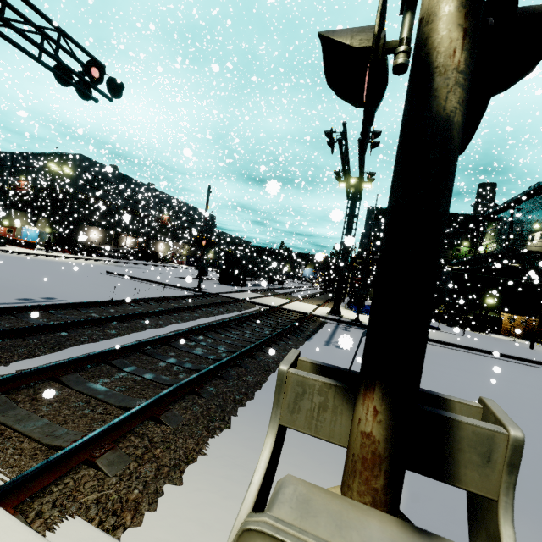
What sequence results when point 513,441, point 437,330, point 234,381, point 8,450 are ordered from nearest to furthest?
point 513,441 < point 8,450 < point 234,381 < point 437,330

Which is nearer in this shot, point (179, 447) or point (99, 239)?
point (179, 447)

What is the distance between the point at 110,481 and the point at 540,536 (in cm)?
492

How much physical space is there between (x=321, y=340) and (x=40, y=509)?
31.8ft

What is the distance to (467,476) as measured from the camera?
2.67ft

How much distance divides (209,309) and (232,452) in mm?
10041

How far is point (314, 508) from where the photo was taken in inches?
29.0

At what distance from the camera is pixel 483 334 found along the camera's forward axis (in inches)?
859

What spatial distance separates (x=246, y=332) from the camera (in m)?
10.2

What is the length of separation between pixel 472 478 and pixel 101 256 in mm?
49070

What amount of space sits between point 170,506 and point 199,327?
20.2ft

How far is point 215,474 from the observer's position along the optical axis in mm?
3283

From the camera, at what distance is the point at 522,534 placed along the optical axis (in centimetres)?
315

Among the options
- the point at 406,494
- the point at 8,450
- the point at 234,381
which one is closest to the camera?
the point at 8,450

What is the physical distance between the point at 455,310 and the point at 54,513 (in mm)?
27648

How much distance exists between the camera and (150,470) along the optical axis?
10.2 feet

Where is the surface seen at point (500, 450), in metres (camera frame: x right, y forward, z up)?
(0.67, 0.79, -0.53)

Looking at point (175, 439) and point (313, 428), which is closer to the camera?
point (313, 428)

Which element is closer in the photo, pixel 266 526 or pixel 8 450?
pixel 266 526

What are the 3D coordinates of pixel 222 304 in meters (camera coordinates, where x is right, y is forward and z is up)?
(-2.70, 15.02, -1.85)

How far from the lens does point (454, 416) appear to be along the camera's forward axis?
2.78ft

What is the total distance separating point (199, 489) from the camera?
302 cm

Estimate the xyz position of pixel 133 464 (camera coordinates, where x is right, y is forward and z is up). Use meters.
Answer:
(-1.59, 3.13, -2.23)
